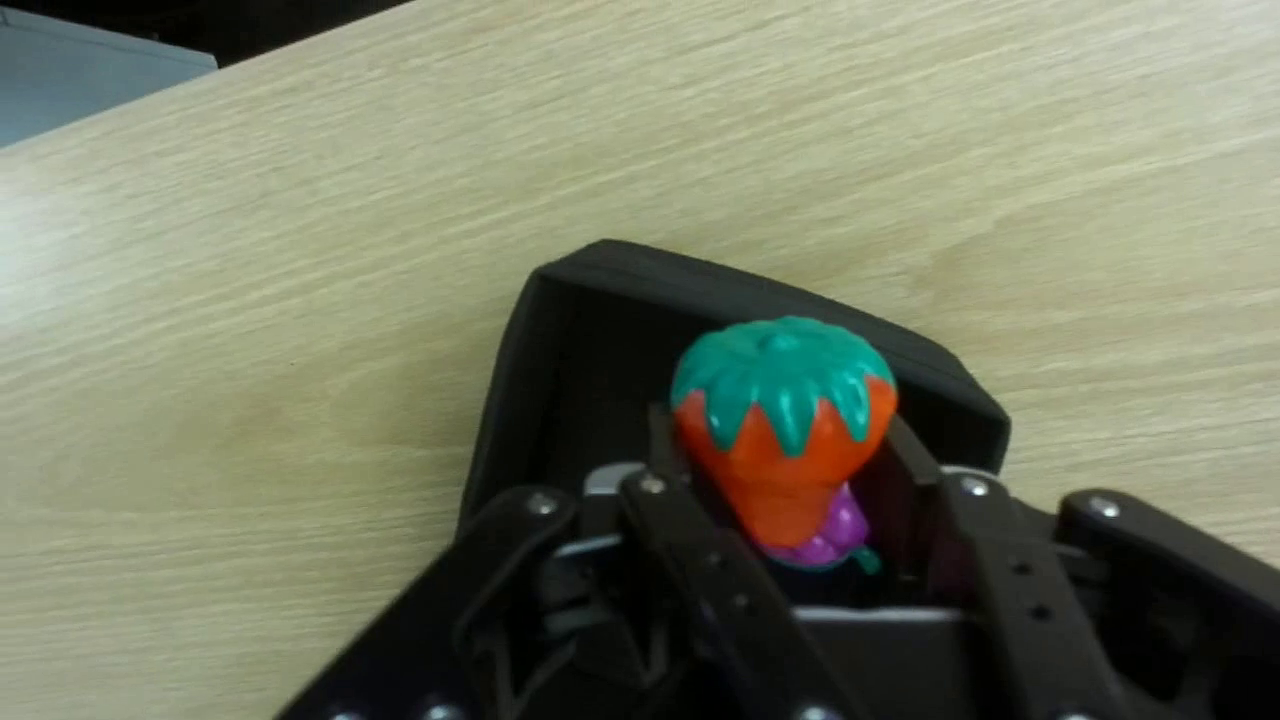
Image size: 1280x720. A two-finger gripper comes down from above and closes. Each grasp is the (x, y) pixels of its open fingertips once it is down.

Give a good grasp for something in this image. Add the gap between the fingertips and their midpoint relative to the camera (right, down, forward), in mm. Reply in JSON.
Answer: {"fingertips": [[489, 340], [572, 386]], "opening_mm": 32, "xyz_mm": [-37, 0, 249]}

